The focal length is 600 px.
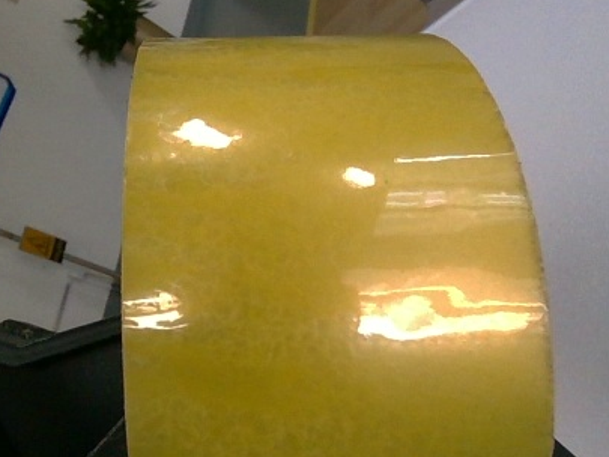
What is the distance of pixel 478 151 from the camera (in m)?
0.07

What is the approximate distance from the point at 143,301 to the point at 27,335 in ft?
0.29

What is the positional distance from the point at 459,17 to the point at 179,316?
65.6 cm

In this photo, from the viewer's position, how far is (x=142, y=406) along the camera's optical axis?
59mm

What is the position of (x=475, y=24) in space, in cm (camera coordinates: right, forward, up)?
(17.1, 62.0, 20.4)

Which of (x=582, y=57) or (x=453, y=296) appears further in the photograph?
(x=582, y=57)

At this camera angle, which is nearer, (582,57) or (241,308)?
(241,308)

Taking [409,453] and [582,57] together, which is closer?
[409,453]

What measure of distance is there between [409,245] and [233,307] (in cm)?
2.0

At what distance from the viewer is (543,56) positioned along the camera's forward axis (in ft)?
1.72

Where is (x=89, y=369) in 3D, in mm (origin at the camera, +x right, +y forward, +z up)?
(-50, 134, -32)

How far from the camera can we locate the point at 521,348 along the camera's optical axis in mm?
64

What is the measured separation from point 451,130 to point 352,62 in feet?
0.05

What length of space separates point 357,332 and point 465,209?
0.02 meters

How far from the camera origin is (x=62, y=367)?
0.13 meters

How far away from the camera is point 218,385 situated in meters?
0.06

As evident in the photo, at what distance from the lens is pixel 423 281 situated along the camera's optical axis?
0.07 m

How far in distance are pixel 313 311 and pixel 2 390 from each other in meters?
0.10

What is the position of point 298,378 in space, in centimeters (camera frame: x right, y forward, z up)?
(-0.1, 6.1, -1.5)

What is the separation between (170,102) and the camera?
0.232ft

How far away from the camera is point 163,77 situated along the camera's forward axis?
0.07 m
